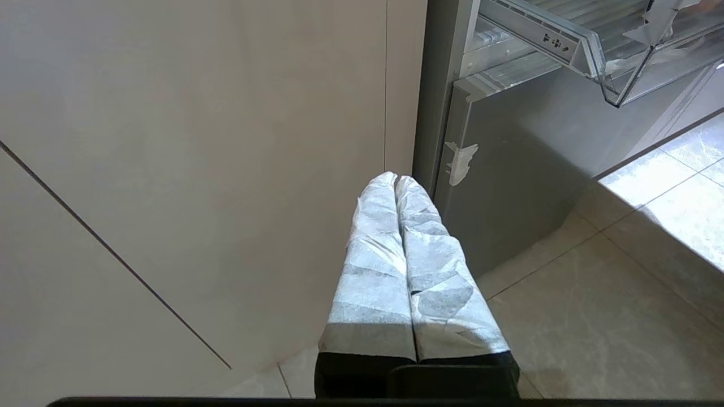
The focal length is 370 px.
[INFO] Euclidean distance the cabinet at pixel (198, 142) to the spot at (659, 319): 134.9 cm
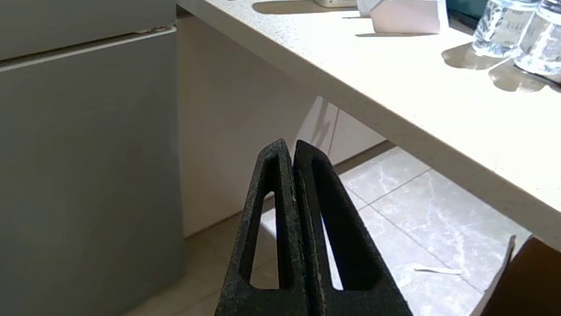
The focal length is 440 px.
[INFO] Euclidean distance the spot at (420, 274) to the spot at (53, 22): 120.0 cm
